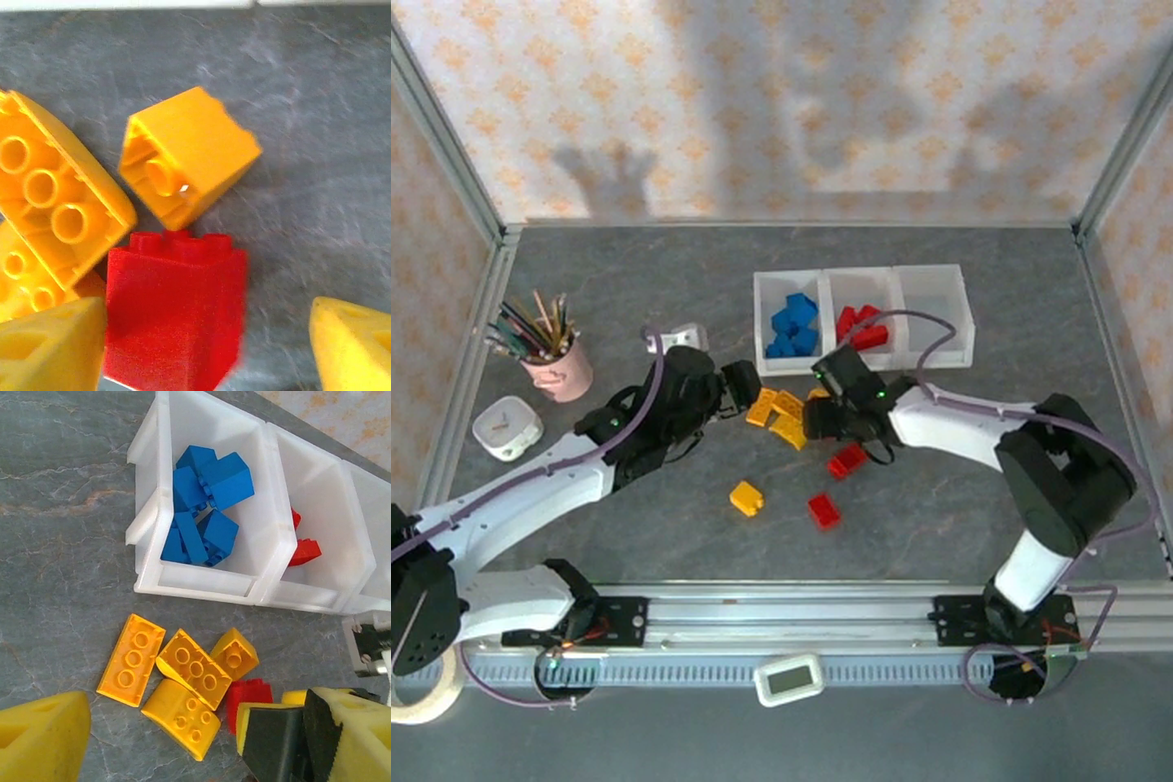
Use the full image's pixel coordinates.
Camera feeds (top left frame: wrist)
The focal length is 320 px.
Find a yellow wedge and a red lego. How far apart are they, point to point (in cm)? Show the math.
Yellow wedge: pixel (189, 155), depth: about 9.4 cm
Red lego: pixel (173, 313), depth: about 8.5 cm
Difference across the image: about 4.4 cm
Depth difference = 9.4 - 8.5 = 0.9 cm
Total distance = sqrt(difference across the image^2 + depth difference^2) = sqrt(4.4^2 + 0.9^2) = 4.5 cm
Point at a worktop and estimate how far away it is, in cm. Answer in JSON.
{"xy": [352, 163], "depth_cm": 10.9}
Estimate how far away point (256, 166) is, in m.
0.115
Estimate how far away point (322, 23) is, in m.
0.111
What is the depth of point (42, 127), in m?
0.105
